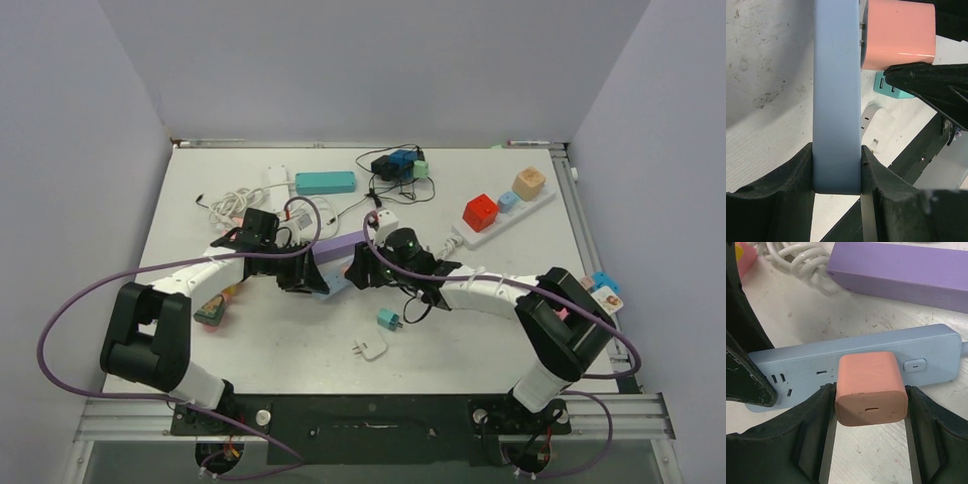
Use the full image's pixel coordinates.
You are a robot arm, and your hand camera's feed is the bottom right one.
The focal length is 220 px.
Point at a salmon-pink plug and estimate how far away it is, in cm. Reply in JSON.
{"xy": [869, 388], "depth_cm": 12.3}
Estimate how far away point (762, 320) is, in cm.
30.1
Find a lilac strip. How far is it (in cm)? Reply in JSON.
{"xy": [926, 276], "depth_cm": 16.9}
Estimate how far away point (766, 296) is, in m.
0.30
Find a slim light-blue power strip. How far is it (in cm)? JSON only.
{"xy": [809, 363], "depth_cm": 15.8}
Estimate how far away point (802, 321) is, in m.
0.27
